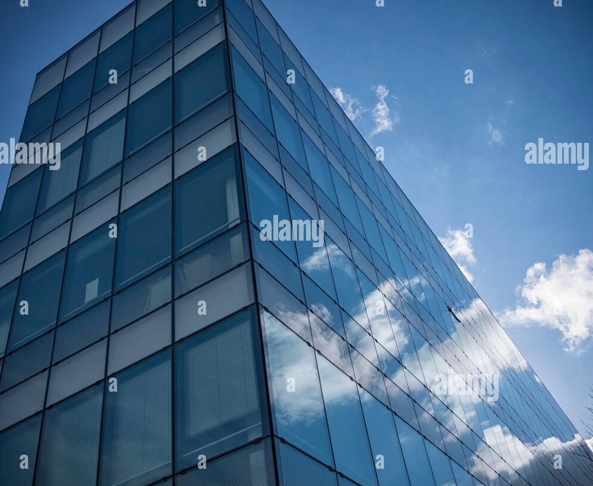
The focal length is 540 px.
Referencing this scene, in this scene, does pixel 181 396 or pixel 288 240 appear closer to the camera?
pixel 181 396

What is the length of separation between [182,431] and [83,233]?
756 cm

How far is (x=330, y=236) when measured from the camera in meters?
16.0

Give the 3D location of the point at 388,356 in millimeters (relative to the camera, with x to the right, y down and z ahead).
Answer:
(2744, 3381, 15875)

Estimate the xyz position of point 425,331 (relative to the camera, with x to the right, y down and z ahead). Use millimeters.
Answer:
(5197, 3552, 21543)

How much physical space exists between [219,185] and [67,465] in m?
6.67

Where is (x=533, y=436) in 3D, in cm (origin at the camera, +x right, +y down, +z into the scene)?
(1478, 1208, 3322)

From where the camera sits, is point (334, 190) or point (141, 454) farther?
point (334, 190)

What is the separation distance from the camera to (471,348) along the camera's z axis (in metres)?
29.2

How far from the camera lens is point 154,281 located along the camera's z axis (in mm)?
11858

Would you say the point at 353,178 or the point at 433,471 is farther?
the point at 353,178

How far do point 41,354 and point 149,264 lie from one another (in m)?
3.61

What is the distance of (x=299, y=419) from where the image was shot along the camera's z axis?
31.2 feet

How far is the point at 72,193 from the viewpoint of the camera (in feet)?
53.5

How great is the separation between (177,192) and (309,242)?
364 cm

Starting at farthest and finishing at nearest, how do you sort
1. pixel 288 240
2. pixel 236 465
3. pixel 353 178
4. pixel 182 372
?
pixel 353 178 > pixel 288 240 > pixel 182 372 > pixel 236 465

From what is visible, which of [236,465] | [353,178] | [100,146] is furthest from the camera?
[353,178]

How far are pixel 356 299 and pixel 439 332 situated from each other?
9835 mm

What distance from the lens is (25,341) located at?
13.5 m

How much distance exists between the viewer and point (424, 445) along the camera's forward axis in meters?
15.0

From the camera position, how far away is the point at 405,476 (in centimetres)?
1267

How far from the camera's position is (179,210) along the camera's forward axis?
12724 mm

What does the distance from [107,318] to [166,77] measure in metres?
8.05
